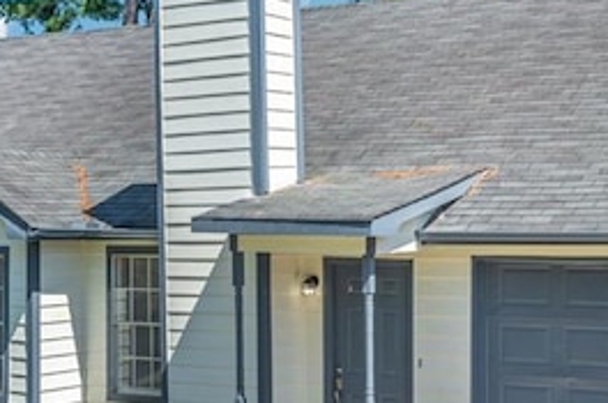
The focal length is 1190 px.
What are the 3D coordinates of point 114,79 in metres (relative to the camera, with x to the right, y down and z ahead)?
(-2.49, -1.61, 15.74)

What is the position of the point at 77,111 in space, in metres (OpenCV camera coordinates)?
(-2.86, -1.14, 15.23)

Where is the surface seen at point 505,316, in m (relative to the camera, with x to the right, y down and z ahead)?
(1.72, 0.98, 10.12)

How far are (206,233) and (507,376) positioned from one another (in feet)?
9.81

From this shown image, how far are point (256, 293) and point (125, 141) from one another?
3834mm

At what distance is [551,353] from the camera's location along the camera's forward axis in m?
9.90

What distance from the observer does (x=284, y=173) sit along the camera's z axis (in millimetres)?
11095

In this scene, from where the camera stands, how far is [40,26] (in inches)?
1071

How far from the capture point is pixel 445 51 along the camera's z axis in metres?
13.3

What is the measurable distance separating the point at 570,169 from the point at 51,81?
849 cm

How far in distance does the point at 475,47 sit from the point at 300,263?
11.7 ft

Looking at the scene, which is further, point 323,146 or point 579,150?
point 323,146

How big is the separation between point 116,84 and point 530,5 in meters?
5.52

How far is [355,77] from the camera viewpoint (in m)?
13.5

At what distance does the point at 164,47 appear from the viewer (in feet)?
37.2

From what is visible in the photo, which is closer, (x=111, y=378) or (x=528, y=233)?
(x=528, y=233)

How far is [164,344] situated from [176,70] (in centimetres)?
259

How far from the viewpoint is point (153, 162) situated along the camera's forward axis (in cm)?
1330

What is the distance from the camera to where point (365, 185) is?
10.8 metres

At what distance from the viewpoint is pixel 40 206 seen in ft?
39.0

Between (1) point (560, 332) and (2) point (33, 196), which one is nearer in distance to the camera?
(1) point (560, 332)
